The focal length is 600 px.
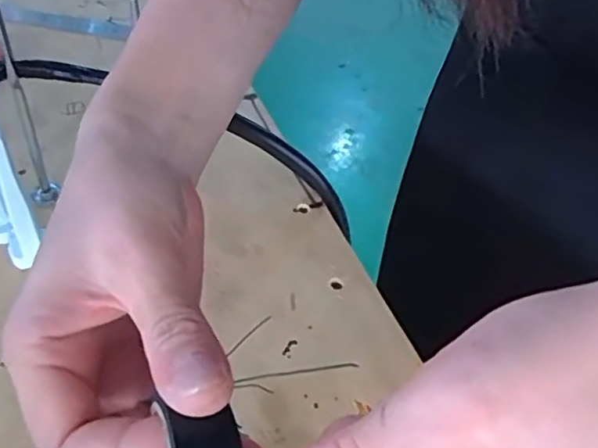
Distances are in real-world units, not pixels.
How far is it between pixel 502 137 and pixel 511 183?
42 mm

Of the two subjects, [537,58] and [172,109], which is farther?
[537,58]

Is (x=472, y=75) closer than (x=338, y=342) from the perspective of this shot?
No

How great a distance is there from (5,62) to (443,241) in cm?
41.5

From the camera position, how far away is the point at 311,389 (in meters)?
0.321

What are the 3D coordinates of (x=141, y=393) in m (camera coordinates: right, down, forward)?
(-0.055, 0.059, 0.203)

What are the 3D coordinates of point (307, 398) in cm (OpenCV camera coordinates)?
(0.2, 9.1, 31.7)

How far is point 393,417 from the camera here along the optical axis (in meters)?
0.138

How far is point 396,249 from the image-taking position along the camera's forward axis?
0.599m

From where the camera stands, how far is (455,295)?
1.919 ft

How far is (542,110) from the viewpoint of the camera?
563mm

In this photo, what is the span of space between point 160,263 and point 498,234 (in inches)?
17.97

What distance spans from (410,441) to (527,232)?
47.4 cm

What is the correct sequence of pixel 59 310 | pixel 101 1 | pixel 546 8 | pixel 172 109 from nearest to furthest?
1. pixel 59 310
2. pixel 172 109
3. pixel 546 8
4. pixel 101 1

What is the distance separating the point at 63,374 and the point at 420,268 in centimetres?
45.6

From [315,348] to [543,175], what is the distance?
323 mm

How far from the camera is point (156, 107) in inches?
9.43

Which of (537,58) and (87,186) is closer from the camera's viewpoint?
(87,186)

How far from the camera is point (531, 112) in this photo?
565mm

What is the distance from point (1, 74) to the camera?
0.325m

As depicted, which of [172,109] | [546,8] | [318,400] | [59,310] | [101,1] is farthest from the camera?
[101,1]

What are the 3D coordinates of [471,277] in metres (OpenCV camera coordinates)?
(0.152, 0.049, 0.583)

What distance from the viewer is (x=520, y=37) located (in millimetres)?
553
